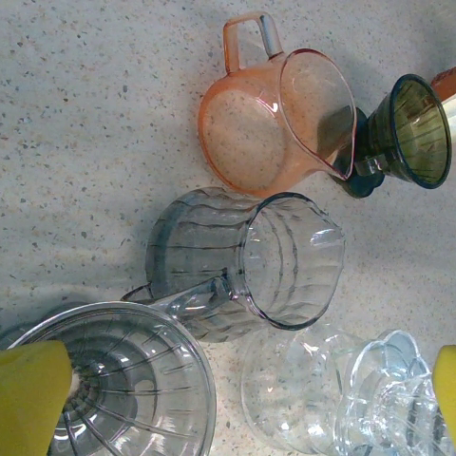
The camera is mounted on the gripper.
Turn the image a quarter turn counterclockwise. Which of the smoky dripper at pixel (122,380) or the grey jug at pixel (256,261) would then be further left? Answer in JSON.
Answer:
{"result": "the grey jug"}
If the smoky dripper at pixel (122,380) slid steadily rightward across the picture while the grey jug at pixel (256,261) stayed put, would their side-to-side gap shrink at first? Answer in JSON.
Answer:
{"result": "yes"}
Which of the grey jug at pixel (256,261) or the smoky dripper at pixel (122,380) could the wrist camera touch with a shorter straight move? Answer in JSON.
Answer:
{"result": "the smoky dripper"}
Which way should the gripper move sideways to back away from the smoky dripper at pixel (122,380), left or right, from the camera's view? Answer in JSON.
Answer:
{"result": "right"}
